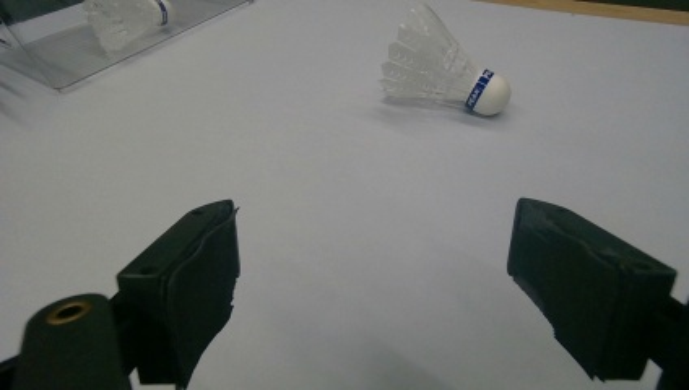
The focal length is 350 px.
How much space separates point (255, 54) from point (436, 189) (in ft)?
0.755

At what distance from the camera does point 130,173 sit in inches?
8.75

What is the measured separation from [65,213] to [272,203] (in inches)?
4.76

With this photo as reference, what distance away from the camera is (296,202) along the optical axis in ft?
0.633

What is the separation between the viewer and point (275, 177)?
20.8cm

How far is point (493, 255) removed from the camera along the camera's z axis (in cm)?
16.0

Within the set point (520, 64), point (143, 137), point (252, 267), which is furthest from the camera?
point (520, 64)

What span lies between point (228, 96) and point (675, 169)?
291 millimetres

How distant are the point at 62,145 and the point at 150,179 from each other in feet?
0.306

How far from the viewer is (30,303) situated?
0.162 meters

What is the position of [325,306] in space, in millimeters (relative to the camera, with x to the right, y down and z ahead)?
(-8, 47, 149)

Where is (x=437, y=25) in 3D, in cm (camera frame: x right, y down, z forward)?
(5.9, -10.6, 21.9)

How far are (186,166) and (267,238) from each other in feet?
0.279

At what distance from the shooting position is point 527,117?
0.754 feet

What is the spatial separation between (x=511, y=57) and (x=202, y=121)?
0.818ft

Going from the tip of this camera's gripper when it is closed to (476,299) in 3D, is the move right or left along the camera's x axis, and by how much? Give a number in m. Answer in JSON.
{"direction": "right", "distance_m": 0.046}

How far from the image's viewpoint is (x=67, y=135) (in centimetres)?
26.0

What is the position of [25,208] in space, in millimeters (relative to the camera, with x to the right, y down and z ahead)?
(-188, 8, 207)

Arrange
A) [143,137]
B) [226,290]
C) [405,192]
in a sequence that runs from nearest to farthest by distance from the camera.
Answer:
1. [226,290]
2. [405,192]
3. [143,137]

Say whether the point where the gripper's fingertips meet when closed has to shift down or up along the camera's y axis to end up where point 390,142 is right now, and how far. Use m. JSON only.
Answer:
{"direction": "up", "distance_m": 0.040}

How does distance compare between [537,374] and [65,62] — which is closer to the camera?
[537,374]

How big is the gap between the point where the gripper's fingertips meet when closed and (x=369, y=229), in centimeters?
6.5

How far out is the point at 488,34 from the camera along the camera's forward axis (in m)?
0.322

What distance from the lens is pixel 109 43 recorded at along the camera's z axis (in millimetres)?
360

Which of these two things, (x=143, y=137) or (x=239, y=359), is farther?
(x=143, y=137)

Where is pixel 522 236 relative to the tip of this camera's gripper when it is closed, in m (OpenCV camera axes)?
(0.037, 0.004, -0.023)

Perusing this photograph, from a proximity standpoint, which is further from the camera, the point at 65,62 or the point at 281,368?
the point at 65,62
